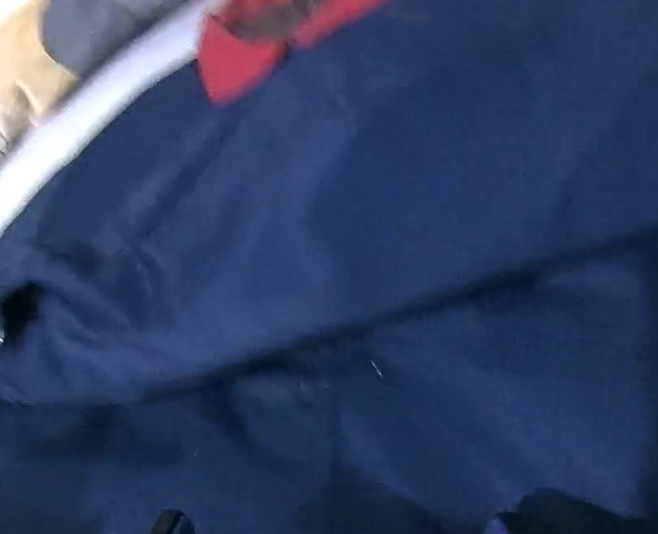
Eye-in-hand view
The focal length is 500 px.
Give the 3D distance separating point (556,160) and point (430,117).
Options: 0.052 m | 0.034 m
0.052 m
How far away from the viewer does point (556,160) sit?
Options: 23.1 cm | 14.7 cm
14.7 cm
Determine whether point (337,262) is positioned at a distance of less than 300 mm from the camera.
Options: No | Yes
Yes
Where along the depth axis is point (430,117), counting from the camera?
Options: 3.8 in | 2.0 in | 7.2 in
7.2 in
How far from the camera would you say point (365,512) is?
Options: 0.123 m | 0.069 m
0.123 m
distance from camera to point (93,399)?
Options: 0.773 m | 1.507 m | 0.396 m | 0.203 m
0.203 m
